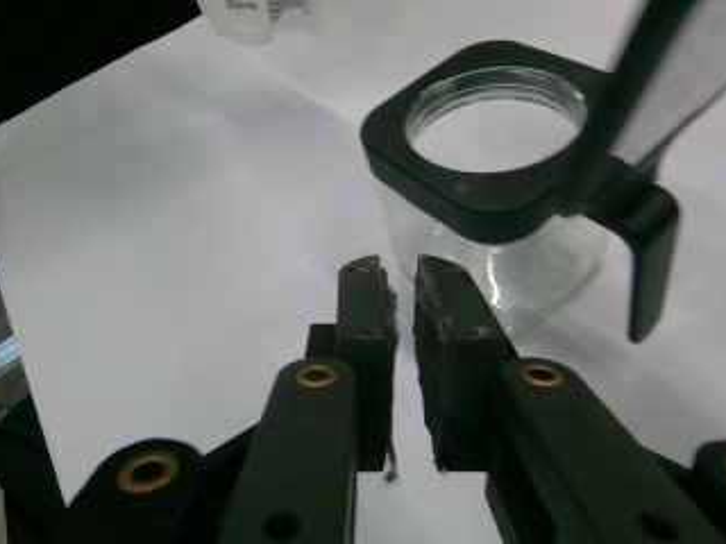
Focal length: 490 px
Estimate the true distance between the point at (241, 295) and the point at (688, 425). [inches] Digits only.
7.6
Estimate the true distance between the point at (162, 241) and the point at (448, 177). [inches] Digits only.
7.7
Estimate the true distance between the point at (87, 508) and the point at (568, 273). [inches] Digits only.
7.9
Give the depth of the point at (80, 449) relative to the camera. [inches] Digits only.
8.4
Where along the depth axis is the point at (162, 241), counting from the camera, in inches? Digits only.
11.1
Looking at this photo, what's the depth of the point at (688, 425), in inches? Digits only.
6.5
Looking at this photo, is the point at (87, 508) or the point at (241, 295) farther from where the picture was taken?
point at (241, 295)
